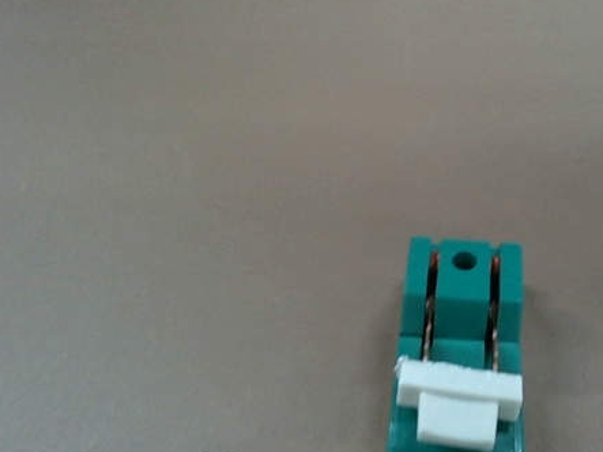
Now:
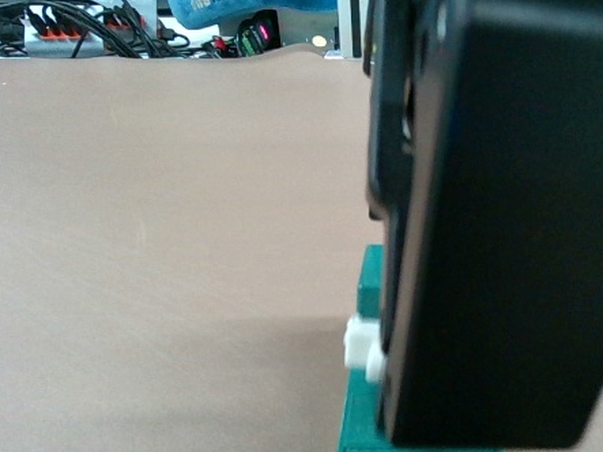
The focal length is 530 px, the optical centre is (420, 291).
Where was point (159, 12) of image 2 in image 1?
out of view
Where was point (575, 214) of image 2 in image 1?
moved
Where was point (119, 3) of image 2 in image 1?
out of view
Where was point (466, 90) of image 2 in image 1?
moved
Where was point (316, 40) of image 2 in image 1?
out of view
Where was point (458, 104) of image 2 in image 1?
moved
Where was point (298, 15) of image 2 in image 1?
out of view
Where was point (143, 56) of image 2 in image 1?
out of view
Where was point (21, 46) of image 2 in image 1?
out of view
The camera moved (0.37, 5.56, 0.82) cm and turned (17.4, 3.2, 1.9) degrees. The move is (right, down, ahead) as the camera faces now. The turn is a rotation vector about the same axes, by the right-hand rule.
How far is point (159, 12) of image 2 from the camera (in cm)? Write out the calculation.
Same point in image 1: out of view, so can't triangulate
Depth ≈ 79.2 cm
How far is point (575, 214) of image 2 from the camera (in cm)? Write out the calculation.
Same point in image 1: it moved, so can't triangulate
Depth ≈ 7.7 cm
